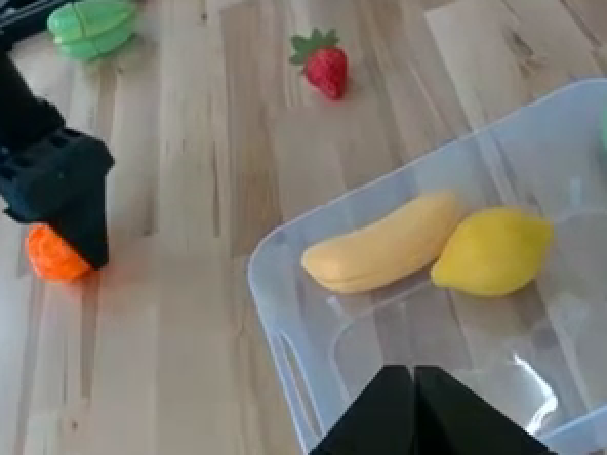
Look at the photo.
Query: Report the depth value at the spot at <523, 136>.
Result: 39.2 centimetres
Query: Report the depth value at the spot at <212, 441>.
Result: 35.1 centimetres
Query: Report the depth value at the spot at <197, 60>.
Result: 57.4 centimetres
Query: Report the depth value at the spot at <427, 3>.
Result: 51.5 centimetres
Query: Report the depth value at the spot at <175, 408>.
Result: 37.2 centimetres
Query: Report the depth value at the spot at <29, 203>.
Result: 36.3 centimetres
